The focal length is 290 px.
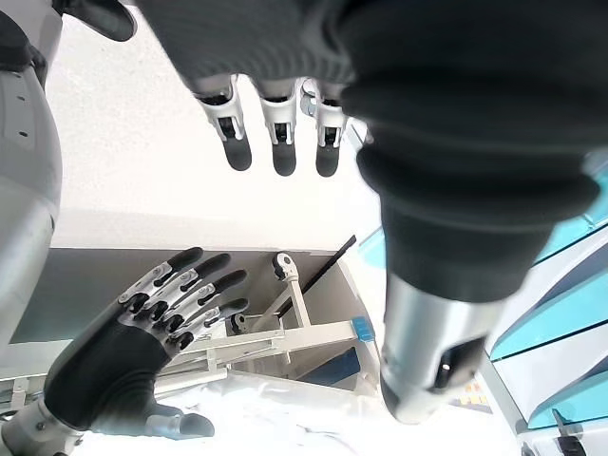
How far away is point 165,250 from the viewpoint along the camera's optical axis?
117.8cm

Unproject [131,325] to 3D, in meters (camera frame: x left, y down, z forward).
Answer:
(0.097, 0.045, 0.172)

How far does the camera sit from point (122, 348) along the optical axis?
0.557ft

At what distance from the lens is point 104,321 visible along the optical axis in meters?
0.165

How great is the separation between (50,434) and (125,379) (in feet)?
0.143

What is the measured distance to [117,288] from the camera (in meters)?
1.294

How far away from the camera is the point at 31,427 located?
0.157m

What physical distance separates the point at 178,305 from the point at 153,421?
0.210 ft

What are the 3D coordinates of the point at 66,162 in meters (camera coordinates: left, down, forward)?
(0.612, -0.228, 0.789)

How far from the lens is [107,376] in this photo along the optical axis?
0.541ft

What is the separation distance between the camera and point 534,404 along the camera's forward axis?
332mm

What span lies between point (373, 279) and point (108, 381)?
134.7 cm

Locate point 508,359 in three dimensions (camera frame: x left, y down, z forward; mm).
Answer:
(-259, 136, 360)

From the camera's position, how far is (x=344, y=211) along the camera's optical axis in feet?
4.283

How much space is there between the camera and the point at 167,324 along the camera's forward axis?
18.8 centimetres
